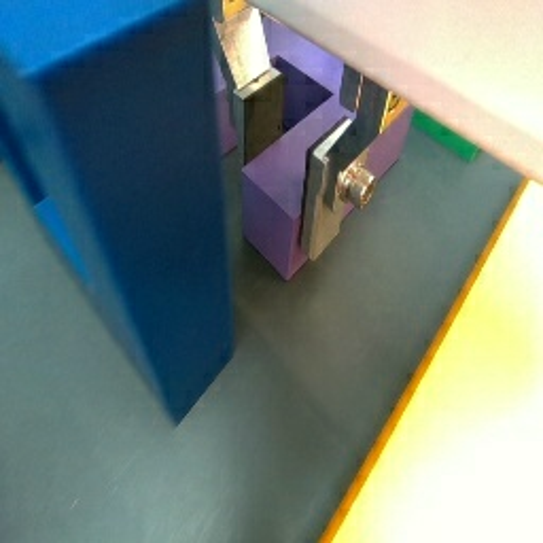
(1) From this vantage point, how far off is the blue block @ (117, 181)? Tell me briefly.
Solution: About 5.7cm.
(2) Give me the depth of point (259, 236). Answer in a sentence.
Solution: It's 15.4cm away.
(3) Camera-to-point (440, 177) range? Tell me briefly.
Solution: About 19.0cm from the camera.
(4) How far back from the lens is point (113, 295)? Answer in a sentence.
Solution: The depth is 7.5cm.
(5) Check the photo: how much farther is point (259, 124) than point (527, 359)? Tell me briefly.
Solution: About 5.8cm further away.
